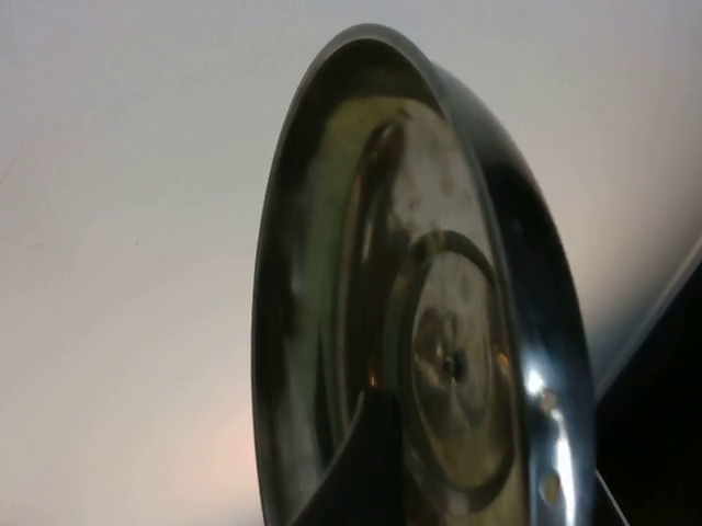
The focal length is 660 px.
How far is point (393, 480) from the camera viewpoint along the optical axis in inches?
3.24

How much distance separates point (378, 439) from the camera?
0.092 metres

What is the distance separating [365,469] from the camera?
8.5cm
